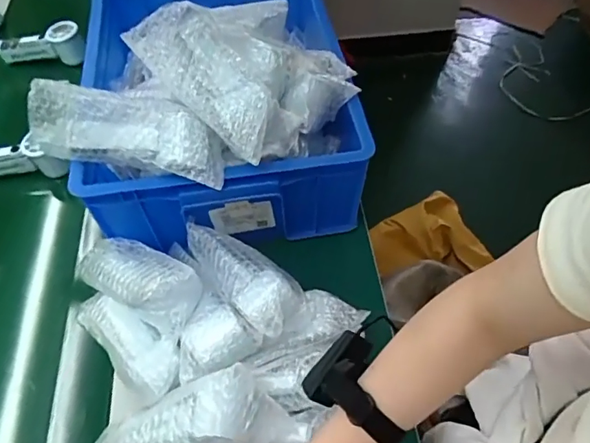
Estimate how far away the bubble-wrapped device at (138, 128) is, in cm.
51.3
